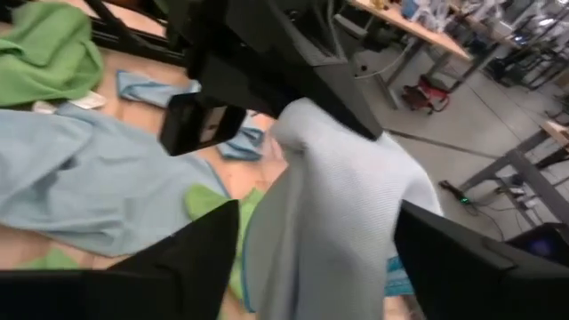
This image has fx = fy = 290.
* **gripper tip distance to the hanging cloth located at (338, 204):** 0.022 meters.
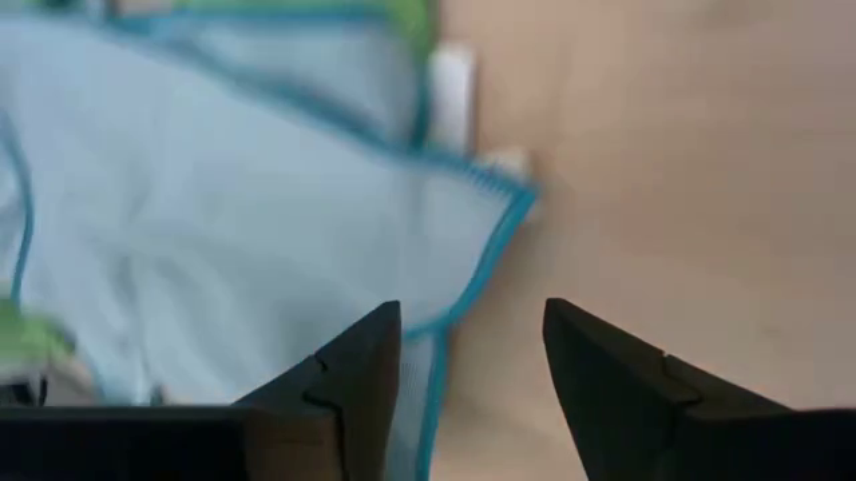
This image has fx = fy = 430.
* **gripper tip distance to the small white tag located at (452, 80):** 0.075 meters.
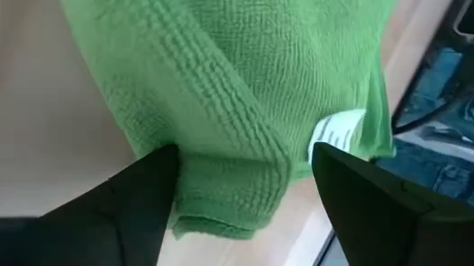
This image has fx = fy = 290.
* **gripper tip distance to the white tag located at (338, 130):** 0.057 meters.
